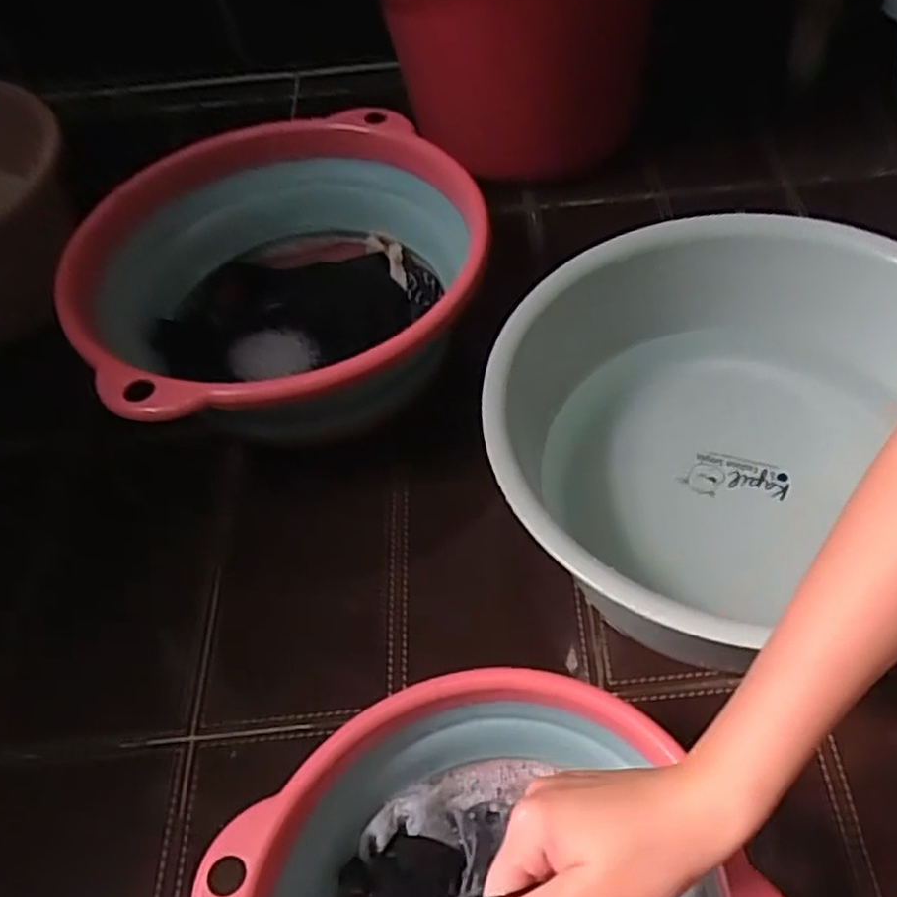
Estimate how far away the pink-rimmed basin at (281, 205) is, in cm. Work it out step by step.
Opposite edges: (55, 278), (480, 276)
True size ≈ 38.3 cm
Size in the image = √((480 − 55)² + (278 − 276)²) = 425 px
Focal length ≈ 730 px
Depth = focal length × true size / size in the image = 730 × 38.3 / 425 = 65.8 cm
